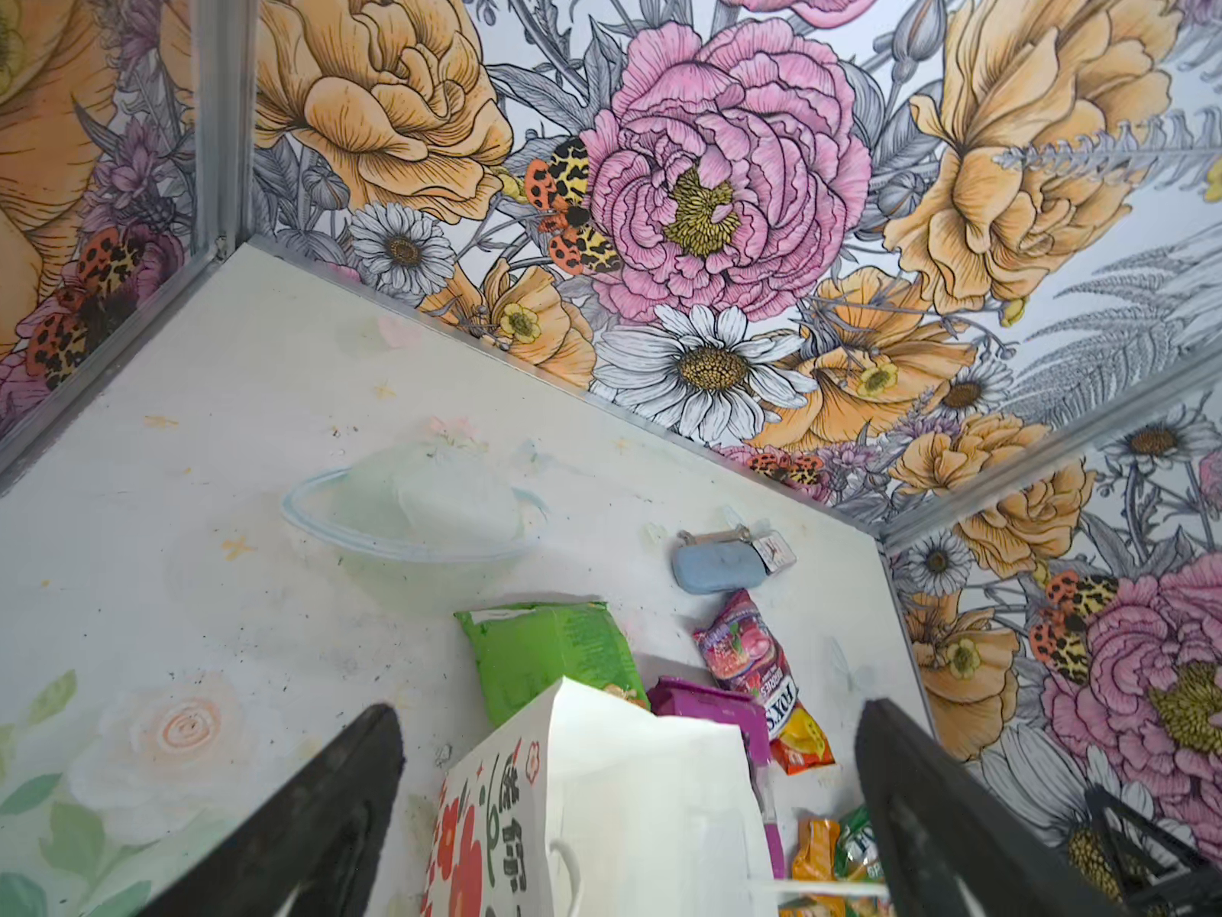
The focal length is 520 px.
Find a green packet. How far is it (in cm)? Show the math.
Position in the image: (532, 641)
Opposite edges: (477, 669), (628, 650)
Size in pixels = sqrt((628 - 477)^2 + (669 - 650)^2) = 152 px
Actual size: about 14.9 cm
Distance = focal length * actual size / size in pixels = 520 * 14.9 / 152 = 51.0 cm
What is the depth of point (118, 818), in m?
0.335
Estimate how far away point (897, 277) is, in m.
0.672
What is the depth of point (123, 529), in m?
0.414
